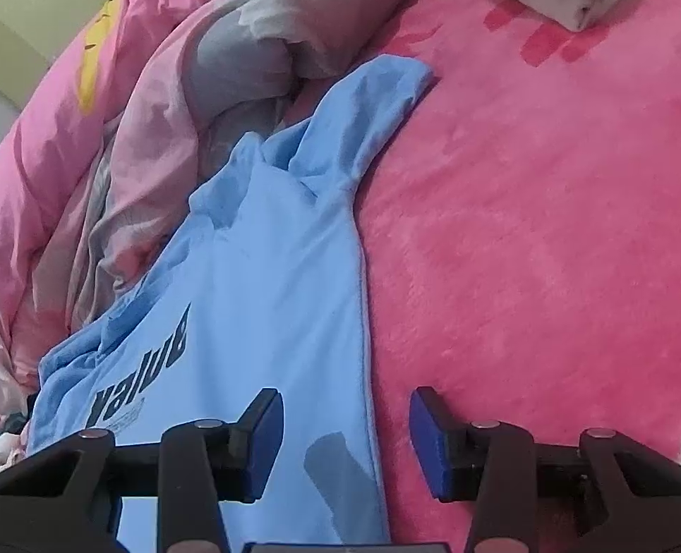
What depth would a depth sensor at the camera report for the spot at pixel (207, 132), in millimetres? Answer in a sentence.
In this image, the depth of the spot at pixel (207, 132) is roughly 532 millimeters.
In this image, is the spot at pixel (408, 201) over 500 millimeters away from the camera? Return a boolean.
False
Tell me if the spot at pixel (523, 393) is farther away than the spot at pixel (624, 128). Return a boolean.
False
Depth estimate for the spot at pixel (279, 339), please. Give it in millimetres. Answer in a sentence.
Relative to the camera, the spot at pixel (279, 339) sits at a depth of 240 millimeters.
